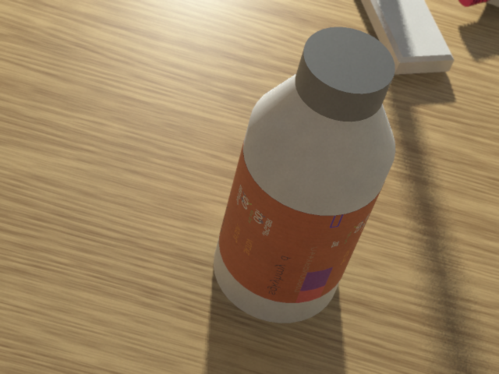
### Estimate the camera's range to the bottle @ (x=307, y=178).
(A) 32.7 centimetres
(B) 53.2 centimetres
A

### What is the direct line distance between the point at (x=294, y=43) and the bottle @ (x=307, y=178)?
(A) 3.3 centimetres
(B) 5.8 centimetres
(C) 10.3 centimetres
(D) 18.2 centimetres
D

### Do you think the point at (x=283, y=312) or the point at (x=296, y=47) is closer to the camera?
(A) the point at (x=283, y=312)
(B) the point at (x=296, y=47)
A

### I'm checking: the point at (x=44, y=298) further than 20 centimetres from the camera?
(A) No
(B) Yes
B

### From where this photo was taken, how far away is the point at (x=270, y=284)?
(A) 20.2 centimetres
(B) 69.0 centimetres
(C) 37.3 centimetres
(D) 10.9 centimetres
C

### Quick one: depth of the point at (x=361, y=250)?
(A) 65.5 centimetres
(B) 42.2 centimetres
B

